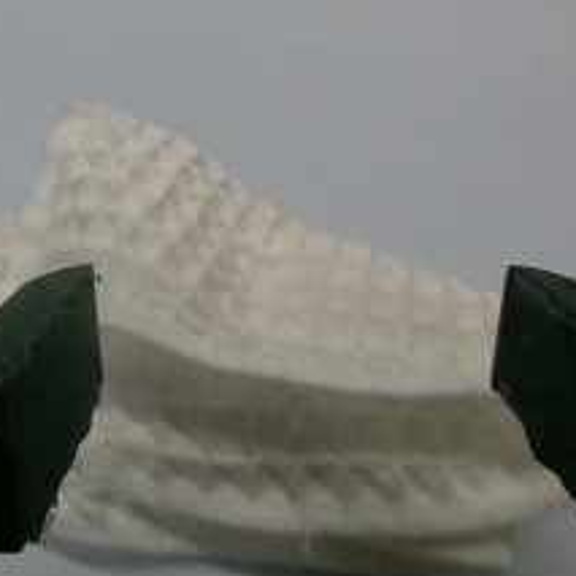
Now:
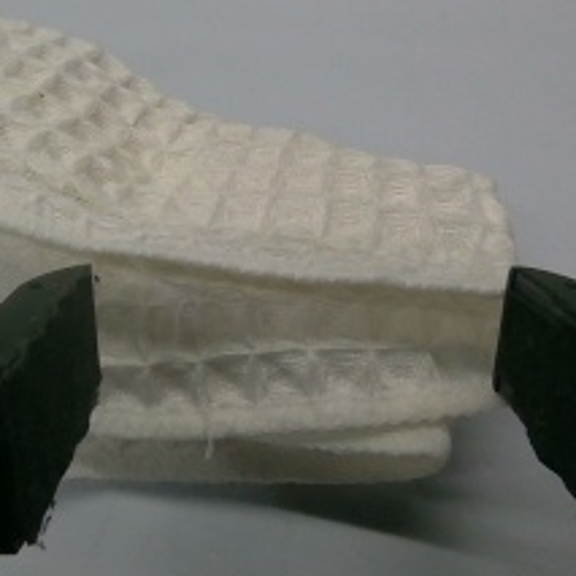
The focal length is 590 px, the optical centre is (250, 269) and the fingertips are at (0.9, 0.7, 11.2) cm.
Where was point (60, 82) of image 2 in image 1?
[173, 187]
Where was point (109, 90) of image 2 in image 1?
[212, 194]
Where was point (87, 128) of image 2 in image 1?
[196, 233]
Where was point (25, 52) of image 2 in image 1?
[142, 154]
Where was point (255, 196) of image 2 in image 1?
[346, 314]
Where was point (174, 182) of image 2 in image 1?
[272, 292]
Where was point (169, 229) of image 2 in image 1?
[277, 345]
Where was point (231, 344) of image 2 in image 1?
[326, 451]
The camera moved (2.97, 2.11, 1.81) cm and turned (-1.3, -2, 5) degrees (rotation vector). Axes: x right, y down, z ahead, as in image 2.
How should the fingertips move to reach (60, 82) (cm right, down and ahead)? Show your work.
Same point in image 1: (173, 187)
Lens distortion: small
Corrected for the turn = (173, 187) rotated by (1.3, 2, -5) degrees = (186, 180)
Shift in x = 186 - 60 = 126 px
Pixels from centre = 186 - 250 = -64 px
Depth = (focal length * move right - pixels from centre * move ahead) / shift = (590 * 2.97 - (-64) * 1.81) / 126 = (1752.3 - (-115.84)) / 126 = 1868.14 / 126 = 14.8 cm
Right of the camera = (x - centre x) * depth / focal length = (60 - 250) * 14.8 / 590 = -4.8 cm
Down from the camera = (y - centre y) * depth / focal length = (82 - 269) * 14.8 / 590 = -4.7 cm
From the fingertips = (right, down, depth) - fingertips = (-4.8, -4.7, 14.8) - (0.9, 0.7, 11.2) = (-5.7, -5.4, 3.6) cm
Between the fingers? no
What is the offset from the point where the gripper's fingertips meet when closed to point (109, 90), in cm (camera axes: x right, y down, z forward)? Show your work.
Same point in image 1: (212, 194)
Lens distortion: small
Corrected for the turn = (212, 194) rotated by (1.3, 2, -5) degrees = (226, 183)
Shift in x = 226 - 109 = 117 px
Pixels from centre = 226 - 250 = -24 px
Depth = (focal length * move right - pixels from centre * move ahead) / shift = (590 * 2.97 - (-24) * 1.81) / 117 = (1752.3 - (-43.44)) / 117 = 1795.74 / 117 = 15.3 cm
Right of the camera = (x - centre x) * depth / focal length = (109 - 250) * 15.3 / 590 = -3.7 cm
Down from the camera = (y - centre y) * depth / focal length = (90 - 269) * 15.3 / 590 = -4.6 cm
From the fingertips = (right, down, depth) - fingertips = (-3.7, -4.6, 15.3) - (0.9, 0.7, 11.2) = (-4.6, -5.3, 4.1) cm
Between the fingers? no
